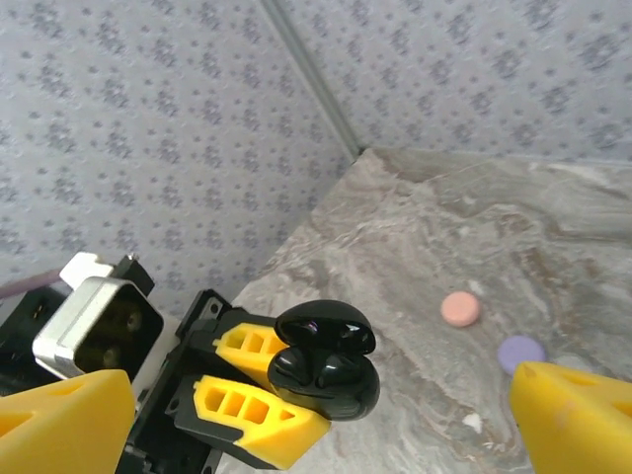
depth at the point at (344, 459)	47.2cm
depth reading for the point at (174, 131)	73.1cm
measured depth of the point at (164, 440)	18.8cm
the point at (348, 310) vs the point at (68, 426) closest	the point at (68, 426)
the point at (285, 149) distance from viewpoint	88.7cm
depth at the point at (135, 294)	17.8cm
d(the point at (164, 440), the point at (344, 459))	35.1cm
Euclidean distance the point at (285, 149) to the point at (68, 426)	85.0cm
